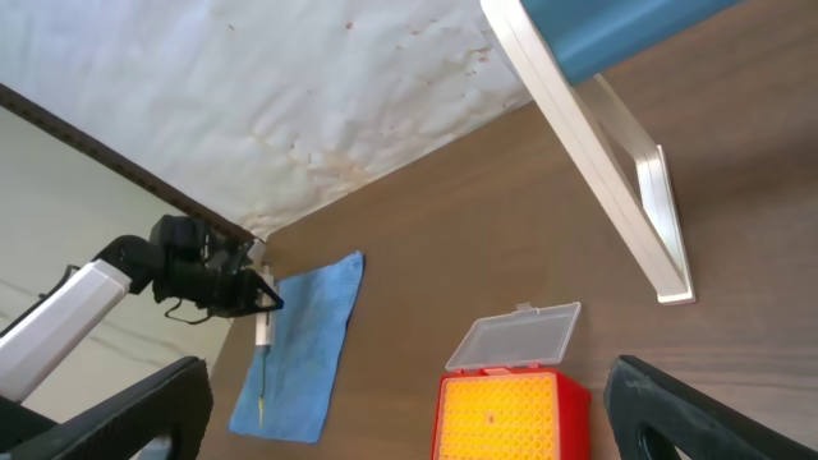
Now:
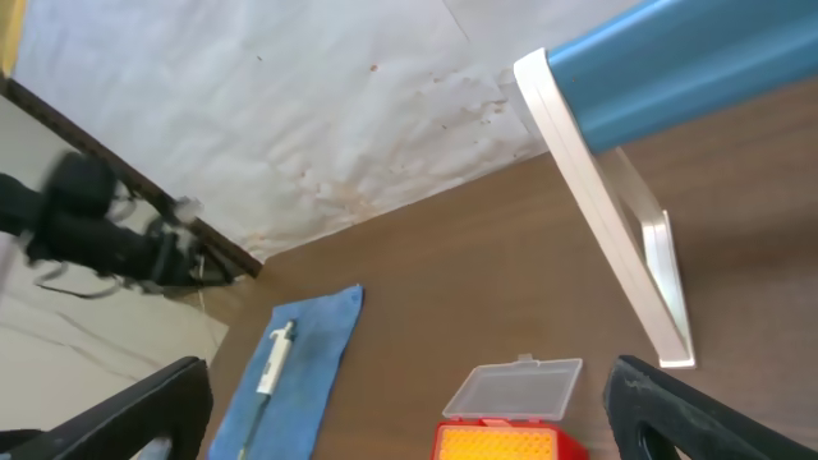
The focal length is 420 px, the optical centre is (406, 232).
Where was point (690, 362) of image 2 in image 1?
[688, 295]
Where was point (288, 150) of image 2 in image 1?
[273, 122]
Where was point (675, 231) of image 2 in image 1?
[670, 166]
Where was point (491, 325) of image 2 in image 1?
[490, 278]
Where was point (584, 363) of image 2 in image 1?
[583, 306]
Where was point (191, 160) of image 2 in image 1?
[178, 142]
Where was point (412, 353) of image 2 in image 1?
[415, 313]
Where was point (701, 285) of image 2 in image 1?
[697, 218]
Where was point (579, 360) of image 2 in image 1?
[577, 304]
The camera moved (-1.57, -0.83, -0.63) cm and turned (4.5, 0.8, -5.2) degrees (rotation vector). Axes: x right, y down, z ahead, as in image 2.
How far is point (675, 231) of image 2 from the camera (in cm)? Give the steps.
Match in image 1: (670, 166)
Lens distortion: small
With the camera's turn undone = (670, 166) rotated by (-4.5, -0.8, 5.2) degrees = (663, 223)
Shift in x = 663 - 675 = -12 px
Pixels from centre = 663 - 406 = 257 px
Depth = (focal length × move right - pixels from centre × move ahead) / shift = (420 × (-1.57) - 257 × (-0.63)) / (-12) = (-659.4 - (-161.91)) / (-12) = -497.49 / (-12) = 41.5 cm
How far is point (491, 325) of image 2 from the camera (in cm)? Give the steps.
Match in image 1: (490, 278)
Lens distortion: small
With the camera's turn undone = (490, 278) rotated by (-4.5, -0.8, 5.2) degrees = (479, 319)
Shift in x = 479 - 491 = -12 px
Pixels from centre = 479 - 406 = 73 px
Depth = (focal length × move right - pixels from centre × move ahead) / shift = (420 × (-1.57) - 73 × (-0.63)) / (-12) = (-659.4 - (-45.99)) / (-12) = -613.41 / (-12) = 51.1 cm
